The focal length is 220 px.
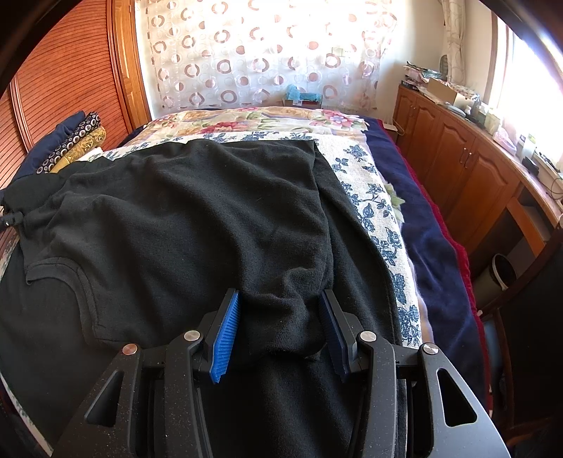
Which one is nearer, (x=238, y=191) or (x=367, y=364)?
(x=367, y=364)

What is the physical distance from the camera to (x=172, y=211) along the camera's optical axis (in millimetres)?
153

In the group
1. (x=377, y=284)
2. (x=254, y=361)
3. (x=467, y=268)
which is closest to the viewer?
(x=254, y=361)

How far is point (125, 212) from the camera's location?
5.81 inches

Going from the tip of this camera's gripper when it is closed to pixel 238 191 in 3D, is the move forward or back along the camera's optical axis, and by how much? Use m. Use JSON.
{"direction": "forward", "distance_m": 0.038}

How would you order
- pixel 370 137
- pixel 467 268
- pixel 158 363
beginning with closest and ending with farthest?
1. pixel 158 363
2. pixel 467 268
3. pixel 370 137

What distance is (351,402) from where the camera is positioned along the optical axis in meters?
0.086

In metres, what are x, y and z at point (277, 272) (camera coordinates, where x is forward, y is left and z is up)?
(0.119, 0.002, -0.016)

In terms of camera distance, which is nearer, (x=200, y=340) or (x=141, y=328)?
(x=200, y=340)

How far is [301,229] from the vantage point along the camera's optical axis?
13.8 cm

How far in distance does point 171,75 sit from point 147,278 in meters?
2.220

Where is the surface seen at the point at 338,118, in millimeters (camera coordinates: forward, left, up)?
(1091, -335, 712)

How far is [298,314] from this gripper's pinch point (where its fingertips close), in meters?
0.029

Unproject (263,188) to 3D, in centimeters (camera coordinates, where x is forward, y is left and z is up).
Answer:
(16.3, 1.2, 4.1)

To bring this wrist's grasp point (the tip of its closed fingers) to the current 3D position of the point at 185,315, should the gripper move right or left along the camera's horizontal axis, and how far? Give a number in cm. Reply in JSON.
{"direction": "left", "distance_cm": 5.4}

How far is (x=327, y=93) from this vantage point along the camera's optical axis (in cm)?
153.2

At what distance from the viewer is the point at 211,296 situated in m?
0.119

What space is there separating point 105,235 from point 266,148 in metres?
0.172

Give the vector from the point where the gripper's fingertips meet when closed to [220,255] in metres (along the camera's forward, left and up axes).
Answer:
(0.001, 0.037, 0.029)

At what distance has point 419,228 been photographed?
531 millimetres

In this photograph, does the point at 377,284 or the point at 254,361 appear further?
the point at 377,284

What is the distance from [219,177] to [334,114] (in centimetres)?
123.5

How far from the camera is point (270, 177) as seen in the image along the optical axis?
0.171 metres

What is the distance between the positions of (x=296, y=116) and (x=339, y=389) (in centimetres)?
127.1

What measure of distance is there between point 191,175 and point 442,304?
51.9 cm

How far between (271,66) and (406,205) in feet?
5.373

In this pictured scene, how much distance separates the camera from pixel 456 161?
90.0 centimetres
